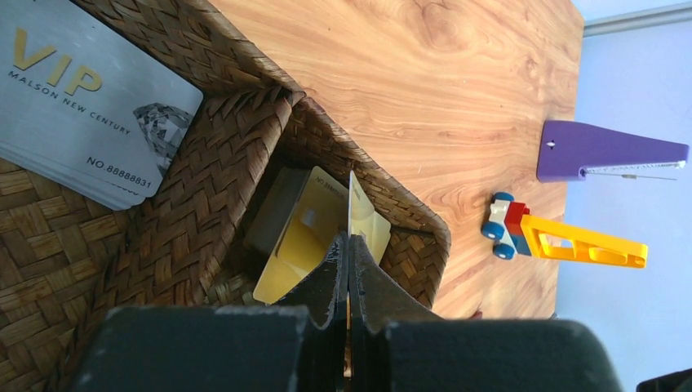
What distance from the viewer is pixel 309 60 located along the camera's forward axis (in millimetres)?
224

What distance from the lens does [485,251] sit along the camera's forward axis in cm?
49.2

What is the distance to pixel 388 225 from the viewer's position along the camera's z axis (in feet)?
0.816

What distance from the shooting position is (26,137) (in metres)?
0.121

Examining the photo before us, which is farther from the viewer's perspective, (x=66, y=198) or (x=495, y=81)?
(x=495, y=81)

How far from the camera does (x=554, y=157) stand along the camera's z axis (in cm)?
62.0

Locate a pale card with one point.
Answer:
(352, 208)

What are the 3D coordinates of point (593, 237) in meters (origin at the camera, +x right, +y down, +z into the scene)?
(0.278, 0.044, 0.403)

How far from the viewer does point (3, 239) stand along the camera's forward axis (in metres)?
0.127

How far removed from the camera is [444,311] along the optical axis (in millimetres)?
415

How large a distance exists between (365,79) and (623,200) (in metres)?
0.827

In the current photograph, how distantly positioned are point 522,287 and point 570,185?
371mm

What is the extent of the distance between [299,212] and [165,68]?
90 mm

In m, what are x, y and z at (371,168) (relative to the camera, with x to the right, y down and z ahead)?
(0.009, -0.014, 0.161)

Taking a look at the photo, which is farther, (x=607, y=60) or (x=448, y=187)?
(x=607, y=60)

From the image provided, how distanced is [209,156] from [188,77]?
42mm

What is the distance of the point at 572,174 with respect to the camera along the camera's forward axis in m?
0.604

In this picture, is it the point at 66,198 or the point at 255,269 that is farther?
the point at 255,269
